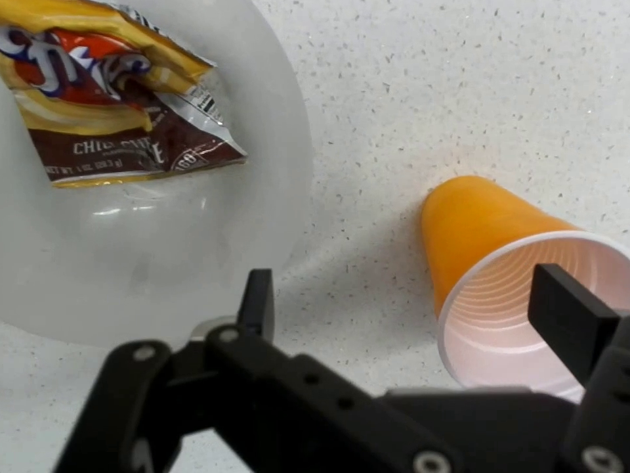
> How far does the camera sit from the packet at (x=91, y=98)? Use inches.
10
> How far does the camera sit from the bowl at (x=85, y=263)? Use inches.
12
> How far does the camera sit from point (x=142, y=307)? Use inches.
11
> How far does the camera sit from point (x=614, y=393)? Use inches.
3
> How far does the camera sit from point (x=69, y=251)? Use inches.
12
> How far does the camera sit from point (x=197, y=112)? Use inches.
10
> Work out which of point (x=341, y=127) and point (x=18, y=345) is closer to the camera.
point (x=341, y=127)
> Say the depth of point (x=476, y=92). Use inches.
11
